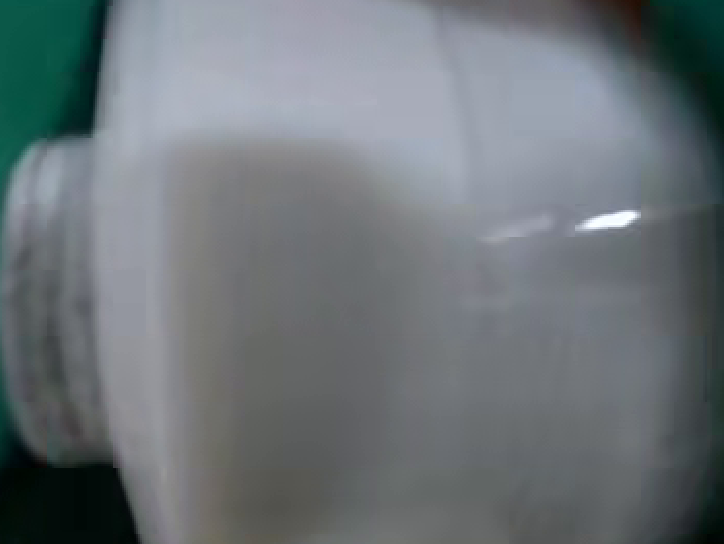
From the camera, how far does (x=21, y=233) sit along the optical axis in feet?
0.180

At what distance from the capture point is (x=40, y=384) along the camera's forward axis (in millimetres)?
56

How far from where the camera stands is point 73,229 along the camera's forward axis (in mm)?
56

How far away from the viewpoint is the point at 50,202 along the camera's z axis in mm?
56

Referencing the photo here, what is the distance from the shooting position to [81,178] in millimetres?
57
